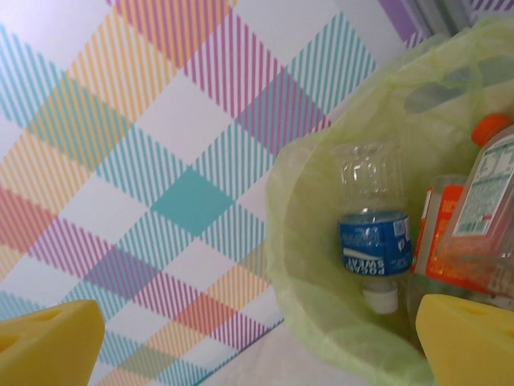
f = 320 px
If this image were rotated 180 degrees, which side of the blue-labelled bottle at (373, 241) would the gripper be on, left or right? right
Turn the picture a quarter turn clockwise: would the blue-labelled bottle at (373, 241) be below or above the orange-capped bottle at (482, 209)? above
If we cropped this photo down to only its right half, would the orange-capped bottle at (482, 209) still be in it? yes
